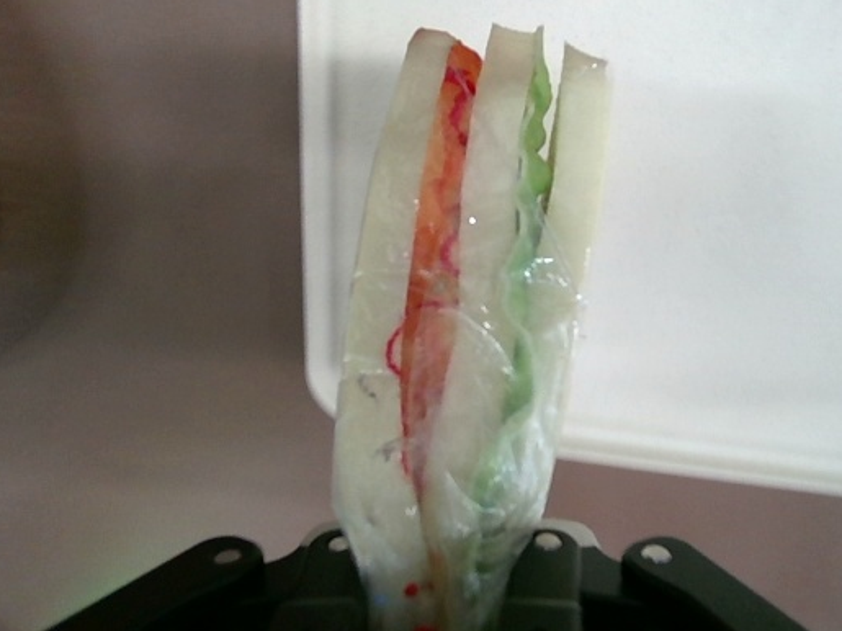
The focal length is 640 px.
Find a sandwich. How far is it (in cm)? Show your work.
Position in the image: (473, 331)
Edge pixels: (347, 331), (567, 370)
Apparent size = sqrt((567 - 347)**2 + (370 - 331)**2) = 223 px
Real size ~ 4.4 cm
Depth = focal length * real size / apparent size = 640 * 4.4 / 223 = 12.6 cm
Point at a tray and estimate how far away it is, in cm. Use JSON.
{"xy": [800, 134], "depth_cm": 26.9}
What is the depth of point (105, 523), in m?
0.406
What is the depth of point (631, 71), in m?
0.263
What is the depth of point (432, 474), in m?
0.108
